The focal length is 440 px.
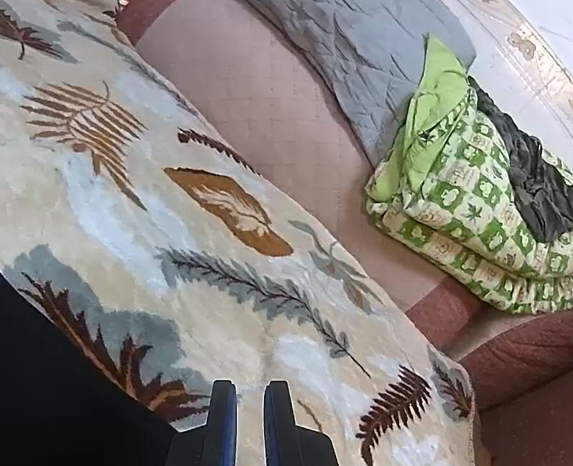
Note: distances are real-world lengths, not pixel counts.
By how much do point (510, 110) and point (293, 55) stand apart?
0.50 meters

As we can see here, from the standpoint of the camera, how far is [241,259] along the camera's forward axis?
15.47 inches

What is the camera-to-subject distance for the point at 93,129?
1.156 feet

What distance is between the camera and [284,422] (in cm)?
9.5

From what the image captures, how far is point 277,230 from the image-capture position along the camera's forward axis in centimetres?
51.5

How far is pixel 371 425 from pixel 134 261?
25.0cm

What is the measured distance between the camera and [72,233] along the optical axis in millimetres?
250

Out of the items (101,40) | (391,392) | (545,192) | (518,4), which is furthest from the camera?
(518,4)

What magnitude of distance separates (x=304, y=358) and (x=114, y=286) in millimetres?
144

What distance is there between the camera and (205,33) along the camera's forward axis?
2.138 ft

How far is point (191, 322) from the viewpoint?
0.910 ft

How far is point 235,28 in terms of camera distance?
0.65m

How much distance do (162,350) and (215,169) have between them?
29.0 centimetres

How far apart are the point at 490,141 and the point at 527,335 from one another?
0.32m

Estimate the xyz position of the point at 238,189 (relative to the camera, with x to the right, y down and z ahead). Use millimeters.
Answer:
(-54, -50, 495)

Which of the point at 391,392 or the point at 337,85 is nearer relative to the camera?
the point at 391,392

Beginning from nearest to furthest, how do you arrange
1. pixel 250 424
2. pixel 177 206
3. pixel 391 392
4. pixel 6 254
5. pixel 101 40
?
1. pixel 6 254
2. pixel 250 424
3. pixel 177 206
4. pixel 391 392
5. pixel 101 40

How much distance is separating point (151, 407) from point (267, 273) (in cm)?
22.0

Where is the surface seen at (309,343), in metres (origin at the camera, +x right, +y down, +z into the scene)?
(0.019, 0.084, 0.333)

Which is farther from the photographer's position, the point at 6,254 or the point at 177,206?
the point at 177,206

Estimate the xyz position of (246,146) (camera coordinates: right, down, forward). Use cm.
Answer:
(-5.9, -13.2, 66.3)

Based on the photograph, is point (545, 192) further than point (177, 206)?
Yes

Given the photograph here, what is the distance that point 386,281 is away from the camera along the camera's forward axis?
2.180 ft
